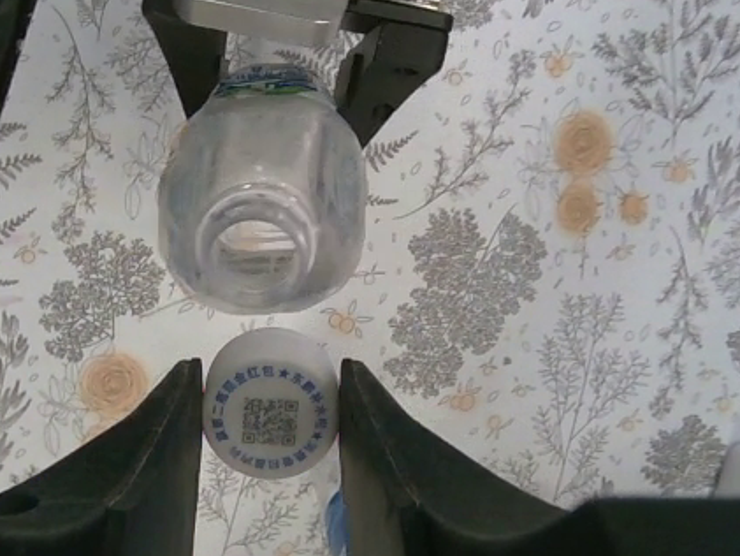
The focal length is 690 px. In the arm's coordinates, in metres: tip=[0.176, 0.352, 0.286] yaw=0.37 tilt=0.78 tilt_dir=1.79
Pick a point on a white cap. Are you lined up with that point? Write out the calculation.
White cap: pixel (269, 419)
Going straight down, the gripper lands at: (273, 376)
Offset right in the picture: about -0.003 m
Offset up in the picture: about -0.005 m
Picture right, in the arm's axes = (cos(yaw), sin(yaw)) = (cos(0.37), sin(0.37)) = (0.932, 0.362)
Picture up, in the arm's axes = (-sin(yaw), cos(yaw)) = (-0.362, 0.932)
Move = offset right * picture right + offset up * picture up = -0.003 * (0.932, 0.362) + (-0.005) * (-0.362, 0.932) = (-0.001, -0.006) m
New position = tip + move = (0.176, 0.352) + (-0.001, -0.006) = (0.175, 0.346) m
Length of the move = sqrt((-0.001)^2 + (-0.006)^2) = 0.006 m
Lined up (within 0.02 m)? 0.006 < 0.02, so yes
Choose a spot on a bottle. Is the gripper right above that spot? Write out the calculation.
Bottle: pixel (262, 187)
Going straight down, the gripper lands at: (273, 376)
Offset right in the picture: about 0.002 m
Offset up in the picture: about 0.041 m
Picture right, in the arm's axes = (cos(yaw), sin(yaw)) = (cos(0.37), sin(0.37)) = (0.932, 0.362)
Picture up, in the arm's axes = (-sin(yaw), cos(yaw)) = (-0.362, 0.932)
Move = offset right * picture right + offset up * picture up = 0.002 * (0.932, 0.362) + 0.041 * (-0.362, 0.932) = (-0.013, 0.039) m
New position = tip + move = (0.176, 0.352) + (-0.013, 0.039) = (0.163, 0.391) m
Length of the move = sqrt((-0.013)^2 + 0.039^2) = 0.041 m
Lined up (within 0.02 m)? 0.041 >= 0.02, so no
